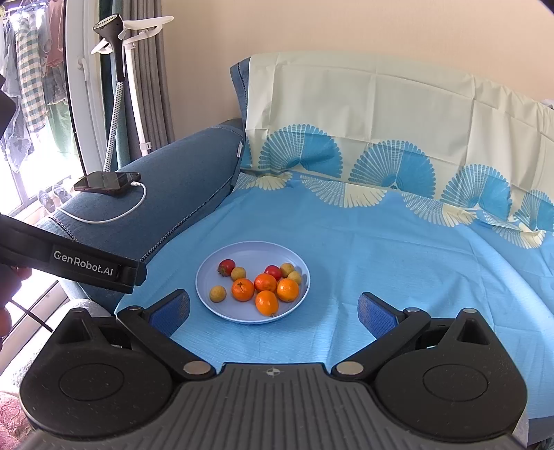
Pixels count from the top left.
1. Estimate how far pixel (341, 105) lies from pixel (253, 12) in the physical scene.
506 mm
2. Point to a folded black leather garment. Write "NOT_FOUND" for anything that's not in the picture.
NOT_FOUND
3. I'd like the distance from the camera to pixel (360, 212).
624 mm
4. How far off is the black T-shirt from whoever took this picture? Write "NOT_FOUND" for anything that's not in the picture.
NOT_FOUND
